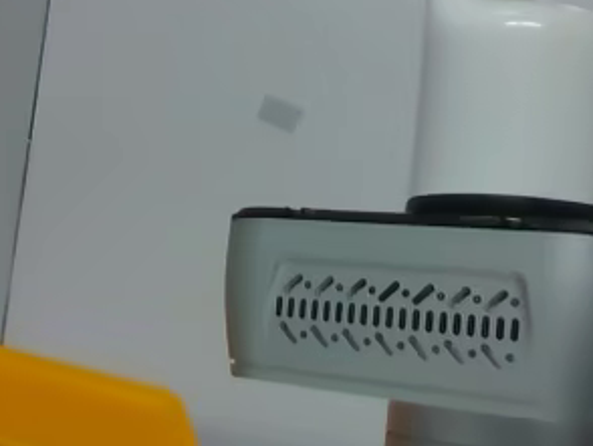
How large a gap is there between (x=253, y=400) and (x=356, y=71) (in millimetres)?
262

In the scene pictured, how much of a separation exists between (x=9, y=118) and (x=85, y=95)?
6.5 cm

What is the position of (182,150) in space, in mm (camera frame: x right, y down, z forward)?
(-87, -56, 937)

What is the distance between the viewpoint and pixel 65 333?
0.974 meters

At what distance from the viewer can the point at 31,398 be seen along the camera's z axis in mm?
642

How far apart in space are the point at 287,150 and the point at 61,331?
23.7 centimetres

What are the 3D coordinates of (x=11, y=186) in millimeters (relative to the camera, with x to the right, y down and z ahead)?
(-222, -29, 944)

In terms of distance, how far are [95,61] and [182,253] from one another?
163 mm

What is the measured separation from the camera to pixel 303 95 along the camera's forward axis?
91.5 centimetres

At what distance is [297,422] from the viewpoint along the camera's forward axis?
94.5cm

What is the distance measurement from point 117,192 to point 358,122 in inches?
7.65

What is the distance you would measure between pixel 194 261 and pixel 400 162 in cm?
17.4

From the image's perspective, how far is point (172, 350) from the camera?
0.958m

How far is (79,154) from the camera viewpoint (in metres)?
0.954

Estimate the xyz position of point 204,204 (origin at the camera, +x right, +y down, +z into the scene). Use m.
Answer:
(-0.070, -0.014, 0.940)

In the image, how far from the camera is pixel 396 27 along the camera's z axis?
2.944 feet

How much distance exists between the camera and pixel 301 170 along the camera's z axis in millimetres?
922

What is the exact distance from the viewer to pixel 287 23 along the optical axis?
91.1 cm
